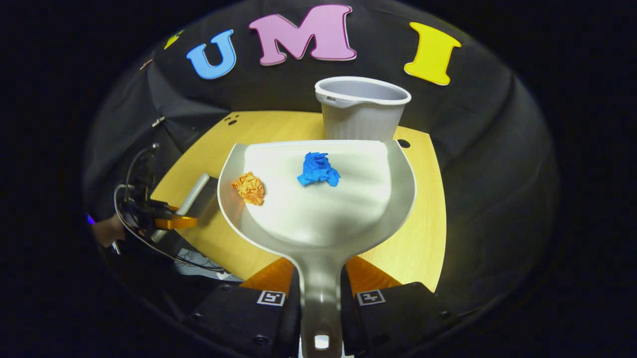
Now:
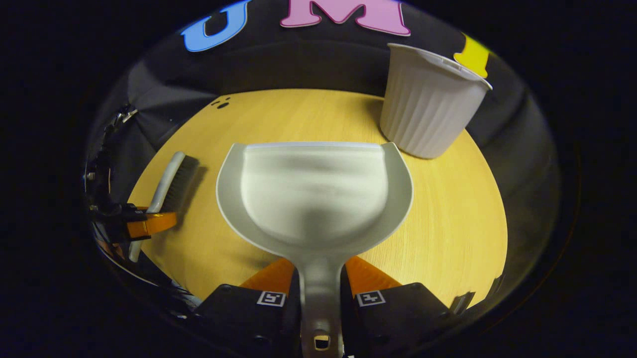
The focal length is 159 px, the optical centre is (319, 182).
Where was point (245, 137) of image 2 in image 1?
hidden
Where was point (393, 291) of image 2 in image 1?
on the gripper
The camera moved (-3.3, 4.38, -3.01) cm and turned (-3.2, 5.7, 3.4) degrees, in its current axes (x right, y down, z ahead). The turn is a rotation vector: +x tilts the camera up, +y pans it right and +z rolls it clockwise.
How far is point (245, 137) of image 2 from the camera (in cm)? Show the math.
Match in image 1: hidden, so can't triangulate
Estimated depth ~ 28.9 cm
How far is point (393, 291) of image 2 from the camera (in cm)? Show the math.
Match in image 1: it moves with the camera, so can't triangulate
Estimated depth ~ 6.0 cm
